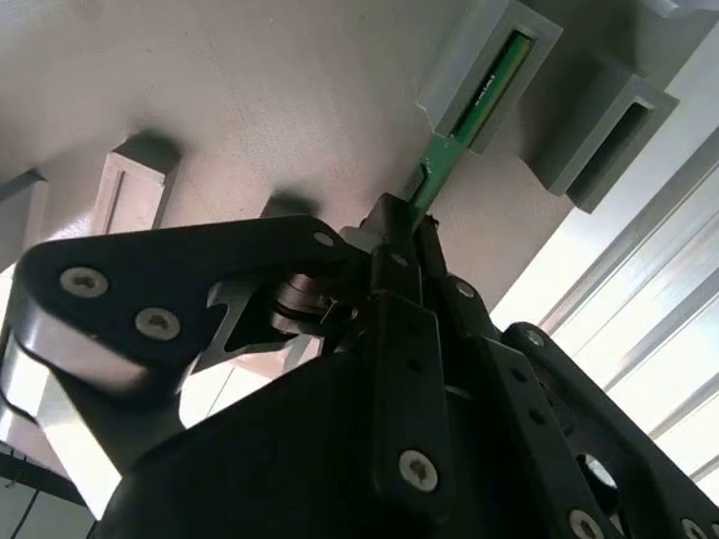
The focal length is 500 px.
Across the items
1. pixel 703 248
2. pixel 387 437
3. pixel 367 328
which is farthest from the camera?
pixel 703 248

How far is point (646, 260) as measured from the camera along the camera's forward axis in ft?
0.58

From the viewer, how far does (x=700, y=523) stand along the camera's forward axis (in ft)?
0.28

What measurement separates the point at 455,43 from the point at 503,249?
0.07 meters

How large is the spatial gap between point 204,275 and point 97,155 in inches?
3.75

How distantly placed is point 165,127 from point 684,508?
6.21 inches

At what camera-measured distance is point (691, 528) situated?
8.3 centimetres

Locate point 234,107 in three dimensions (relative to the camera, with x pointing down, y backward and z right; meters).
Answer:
(-0.048, -0.147, -0.037)

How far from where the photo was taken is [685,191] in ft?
0.53

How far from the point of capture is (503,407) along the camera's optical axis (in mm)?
86

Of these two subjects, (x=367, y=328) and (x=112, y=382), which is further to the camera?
(x=367, y=328)

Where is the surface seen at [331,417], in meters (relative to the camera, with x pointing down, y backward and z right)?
(0.023, -0.077, -0.004)

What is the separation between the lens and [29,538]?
1.17 meters

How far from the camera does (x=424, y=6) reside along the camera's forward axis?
0.13 meters

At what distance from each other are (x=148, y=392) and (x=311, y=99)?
101 millimetres

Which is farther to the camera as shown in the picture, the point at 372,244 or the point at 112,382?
the point at 372,244

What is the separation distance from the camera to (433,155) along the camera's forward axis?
5.61 inches

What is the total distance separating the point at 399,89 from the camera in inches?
5.61

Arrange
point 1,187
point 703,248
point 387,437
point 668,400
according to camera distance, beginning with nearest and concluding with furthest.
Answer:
point 387,437 < point 1,187 < point 703,248 < point 668,400

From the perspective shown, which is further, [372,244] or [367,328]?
[372,244]

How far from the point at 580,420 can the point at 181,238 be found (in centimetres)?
9.0

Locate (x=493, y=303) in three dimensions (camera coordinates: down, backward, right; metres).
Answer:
(0.012, -0.182, 0.049)

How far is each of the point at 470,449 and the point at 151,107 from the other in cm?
13.0
